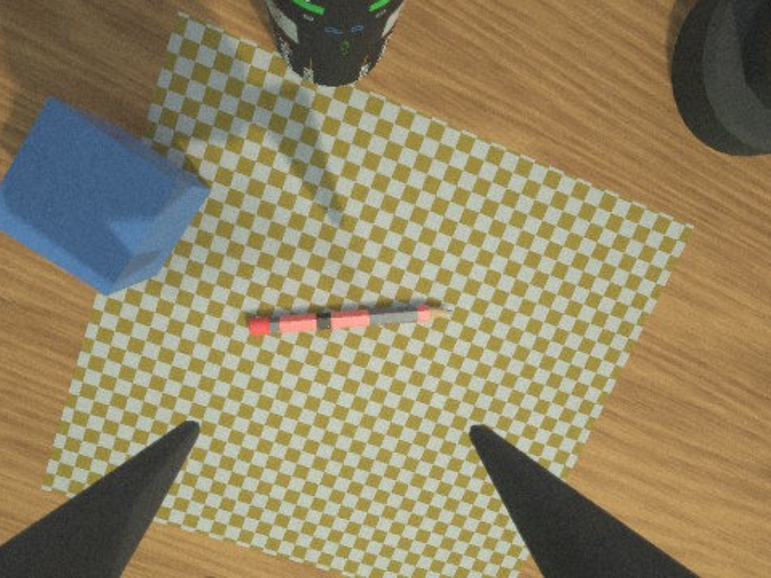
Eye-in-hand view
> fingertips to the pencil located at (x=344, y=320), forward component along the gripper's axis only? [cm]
8.6 cm in the pointing direction.
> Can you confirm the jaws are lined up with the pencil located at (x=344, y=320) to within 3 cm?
Yes.
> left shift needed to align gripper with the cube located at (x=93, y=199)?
Yes.
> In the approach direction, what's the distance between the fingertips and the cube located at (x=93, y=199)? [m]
0.038 m along the approach axis.
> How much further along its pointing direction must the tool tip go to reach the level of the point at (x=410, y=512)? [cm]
Around 9.8 cm to go.
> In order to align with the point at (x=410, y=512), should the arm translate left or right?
Right, that's it.
